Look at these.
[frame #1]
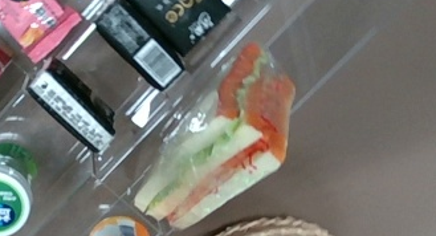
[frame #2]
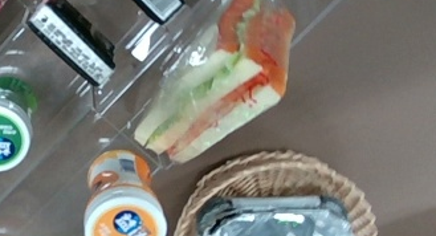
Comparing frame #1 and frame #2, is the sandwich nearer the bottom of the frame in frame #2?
no
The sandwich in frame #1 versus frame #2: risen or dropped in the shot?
dropped
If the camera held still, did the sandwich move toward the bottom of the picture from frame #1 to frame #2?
no
